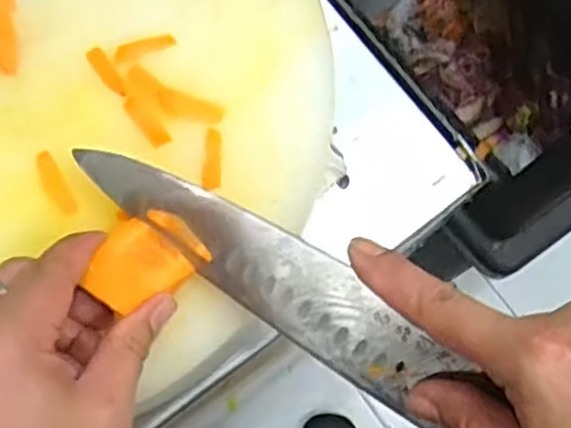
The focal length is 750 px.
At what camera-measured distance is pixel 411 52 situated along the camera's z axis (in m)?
0.93

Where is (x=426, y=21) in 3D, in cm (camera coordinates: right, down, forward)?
(18.9, -25.8, 100.1)

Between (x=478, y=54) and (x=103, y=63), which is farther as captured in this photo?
(x=478, y=54)

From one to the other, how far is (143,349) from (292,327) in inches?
2.73

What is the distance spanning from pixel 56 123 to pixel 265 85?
111 mm

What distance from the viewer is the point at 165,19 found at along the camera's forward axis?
1.315 feet

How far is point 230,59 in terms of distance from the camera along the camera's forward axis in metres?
0.39

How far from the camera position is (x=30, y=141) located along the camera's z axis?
38.3 centimetres

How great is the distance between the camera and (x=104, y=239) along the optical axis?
1.125ft

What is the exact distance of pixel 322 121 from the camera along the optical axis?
1.255 ft

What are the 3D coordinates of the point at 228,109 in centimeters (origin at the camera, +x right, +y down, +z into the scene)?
(-2.9, -5.4, 38.5)

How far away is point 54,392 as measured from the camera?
28.0cm

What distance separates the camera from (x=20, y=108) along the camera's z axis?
1.269ft

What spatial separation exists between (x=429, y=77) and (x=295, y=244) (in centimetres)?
64.6

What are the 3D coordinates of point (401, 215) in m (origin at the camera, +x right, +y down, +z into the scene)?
(0.099, 0.002, 0.644)

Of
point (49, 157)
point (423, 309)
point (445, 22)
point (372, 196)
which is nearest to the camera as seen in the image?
point (423, 309)

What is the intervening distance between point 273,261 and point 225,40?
5.03 inches

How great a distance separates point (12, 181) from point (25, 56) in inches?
2.72

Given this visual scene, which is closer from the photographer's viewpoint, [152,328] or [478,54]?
[152,328]

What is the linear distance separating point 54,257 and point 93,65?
4.82 inches

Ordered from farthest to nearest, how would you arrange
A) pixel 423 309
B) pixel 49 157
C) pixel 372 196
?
pixel 372 196
pixel 49 157
pixel 423 309

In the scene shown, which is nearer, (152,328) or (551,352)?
(551,352)

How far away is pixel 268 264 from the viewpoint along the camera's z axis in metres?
0.34
